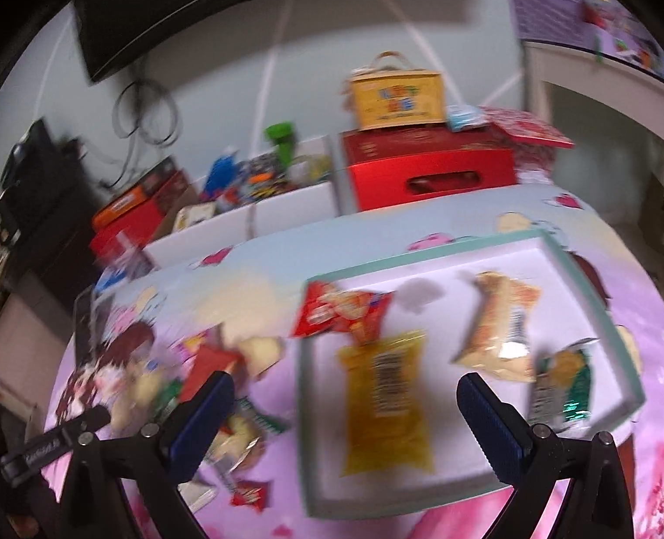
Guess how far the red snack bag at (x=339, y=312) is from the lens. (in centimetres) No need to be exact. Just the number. 22
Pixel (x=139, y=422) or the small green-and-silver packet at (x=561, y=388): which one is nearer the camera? small green-and-silver packet at (x=561, y=388)
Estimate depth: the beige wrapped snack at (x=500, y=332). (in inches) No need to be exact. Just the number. 7
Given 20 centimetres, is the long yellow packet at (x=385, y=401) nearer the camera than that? yes
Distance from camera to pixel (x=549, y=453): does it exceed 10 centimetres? no
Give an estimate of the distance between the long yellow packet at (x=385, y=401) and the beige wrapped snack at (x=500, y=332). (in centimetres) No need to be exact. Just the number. 10
